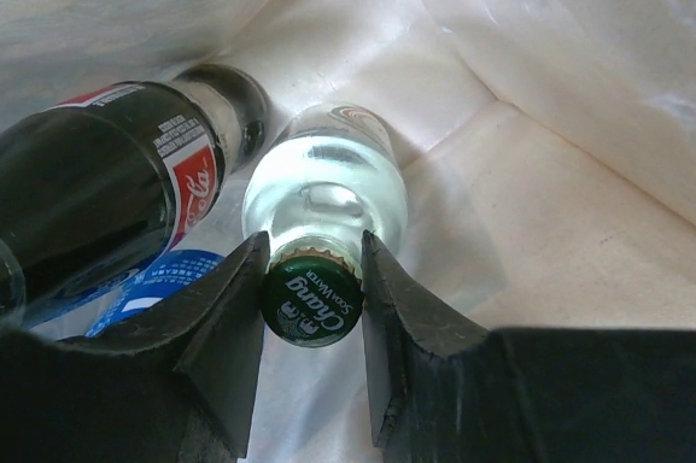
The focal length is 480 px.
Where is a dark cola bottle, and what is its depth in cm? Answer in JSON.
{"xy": [98, 181], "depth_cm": 11.8}
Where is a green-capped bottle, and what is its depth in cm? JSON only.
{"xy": [326, 186], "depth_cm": 16.1}
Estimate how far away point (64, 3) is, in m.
0.122
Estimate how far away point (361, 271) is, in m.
0.127
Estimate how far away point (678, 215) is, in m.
0.104
